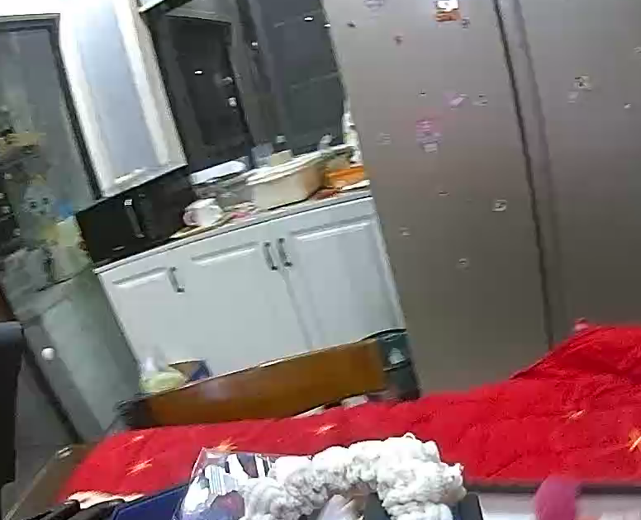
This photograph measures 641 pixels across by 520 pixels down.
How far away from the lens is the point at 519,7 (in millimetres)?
985

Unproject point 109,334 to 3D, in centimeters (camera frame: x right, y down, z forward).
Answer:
(-103.6, 31.1, 230.7)

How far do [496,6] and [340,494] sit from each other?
3.794ft

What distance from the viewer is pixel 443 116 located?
1132 mm

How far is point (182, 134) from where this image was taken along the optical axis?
2311 mm

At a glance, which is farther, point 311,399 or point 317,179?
point 317,179

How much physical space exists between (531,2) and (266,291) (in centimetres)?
133.6

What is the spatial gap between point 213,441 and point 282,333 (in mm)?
1373

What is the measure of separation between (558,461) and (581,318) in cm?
93.5

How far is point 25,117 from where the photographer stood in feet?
6.422

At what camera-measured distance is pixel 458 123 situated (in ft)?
3.689

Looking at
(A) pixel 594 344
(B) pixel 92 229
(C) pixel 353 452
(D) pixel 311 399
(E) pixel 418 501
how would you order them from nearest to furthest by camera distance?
(E) pixel 418 501, (C) pixel 353 452, (A) pixel 594 344, (D) pixel 311 399, (B) pixel 92 229

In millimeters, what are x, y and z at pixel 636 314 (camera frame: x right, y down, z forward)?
(811, 113, 1127)

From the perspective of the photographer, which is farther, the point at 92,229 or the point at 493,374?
the point at 92,229

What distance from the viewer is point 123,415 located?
0.749 meters

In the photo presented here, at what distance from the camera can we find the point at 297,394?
2.339 ft

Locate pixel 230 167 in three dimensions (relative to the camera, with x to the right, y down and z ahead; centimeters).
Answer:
(-39.6, -40.9, 216.0)

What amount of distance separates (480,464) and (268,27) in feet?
6.725

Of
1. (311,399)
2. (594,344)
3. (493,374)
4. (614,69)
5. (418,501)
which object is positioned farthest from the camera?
(493,374)

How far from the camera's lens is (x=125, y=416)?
2.462 feet

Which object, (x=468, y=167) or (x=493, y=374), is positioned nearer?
(x=468, y=167)

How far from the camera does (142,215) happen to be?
1946mm

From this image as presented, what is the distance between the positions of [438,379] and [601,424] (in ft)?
3.292
